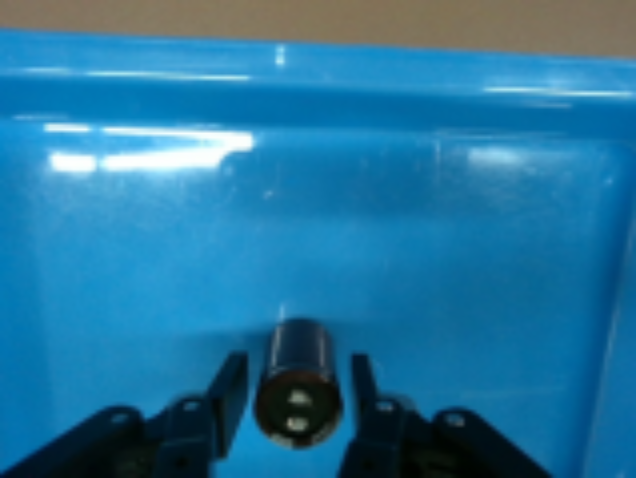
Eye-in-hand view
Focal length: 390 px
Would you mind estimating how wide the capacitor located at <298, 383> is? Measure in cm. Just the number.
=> 2.7
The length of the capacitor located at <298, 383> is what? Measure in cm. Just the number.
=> 5.0
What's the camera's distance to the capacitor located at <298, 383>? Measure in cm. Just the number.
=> 12.7
